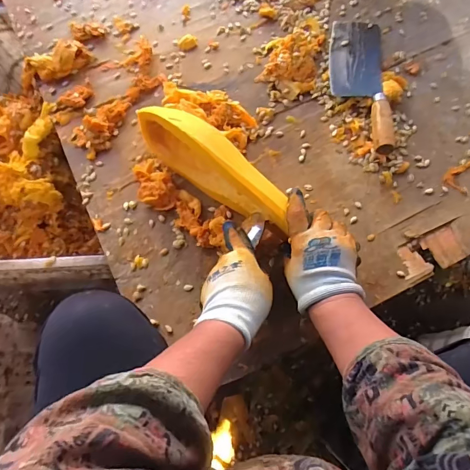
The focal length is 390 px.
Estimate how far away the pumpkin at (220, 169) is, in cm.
53.2
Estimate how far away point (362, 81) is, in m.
0.605
